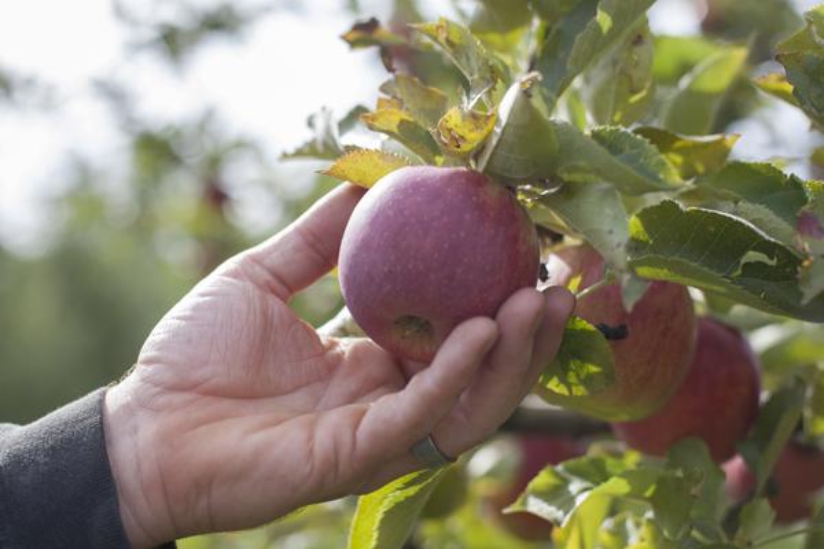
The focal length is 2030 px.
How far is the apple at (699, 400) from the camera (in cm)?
94.0
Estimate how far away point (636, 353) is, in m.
0.842
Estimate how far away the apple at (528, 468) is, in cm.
132.7
